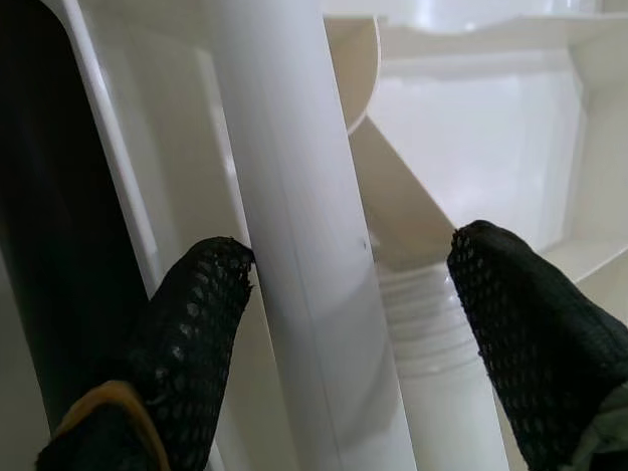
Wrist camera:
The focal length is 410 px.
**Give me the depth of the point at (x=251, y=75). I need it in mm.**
79 mm.

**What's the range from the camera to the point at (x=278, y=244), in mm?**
80 mm.

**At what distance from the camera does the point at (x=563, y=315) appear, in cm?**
6.1 cm.

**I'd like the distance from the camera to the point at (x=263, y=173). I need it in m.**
0.080 m.

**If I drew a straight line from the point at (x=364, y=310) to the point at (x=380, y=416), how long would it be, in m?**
0.026 m.

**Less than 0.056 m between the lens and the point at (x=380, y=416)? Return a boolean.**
False

